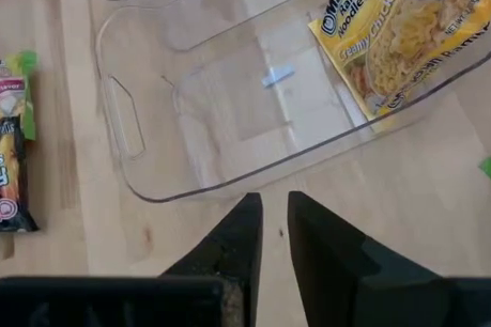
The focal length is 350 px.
Should someone behind the camera, looking the same way, grab the yellow Maruchan packet at <395, 27> with their right or left hand if they want to reach across their body? Return JSON.
Answer:
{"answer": "left"}
Viewed in portrait after a clockwise quarter-turn, does the yellow Maruchan packet at <395, 27> lie toward the bottom or top? Return JSON.
Answer:
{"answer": "bottom"}
